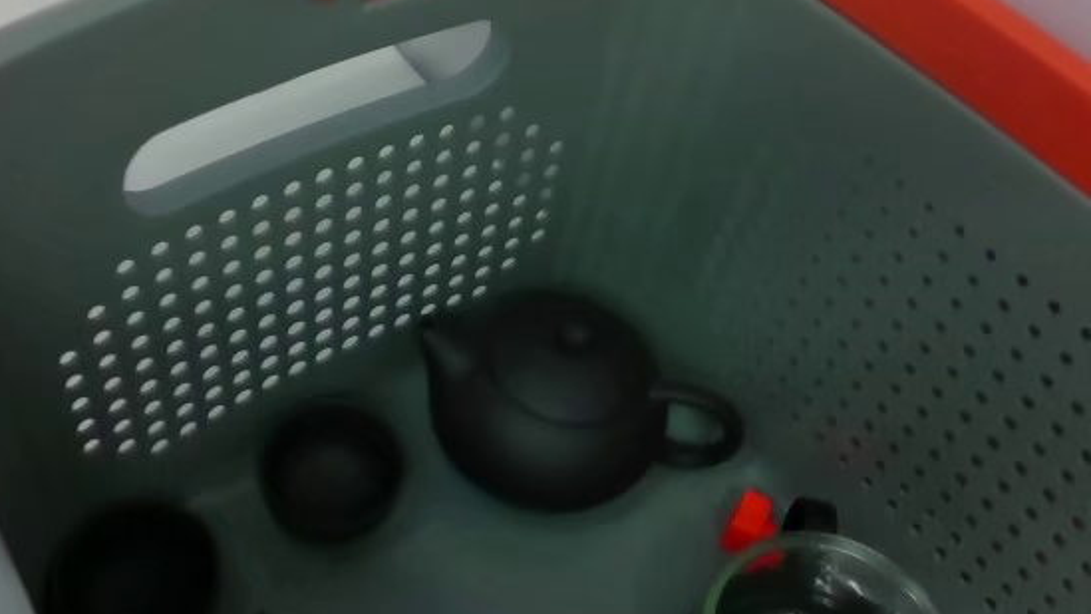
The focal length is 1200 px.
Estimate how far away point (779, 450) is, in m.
0.404
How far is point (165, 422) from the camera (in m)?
0.353
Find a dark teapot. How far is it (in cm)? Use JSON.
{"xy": [549, 400], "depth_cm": 36.4}
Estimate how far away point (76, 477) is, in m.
0.340
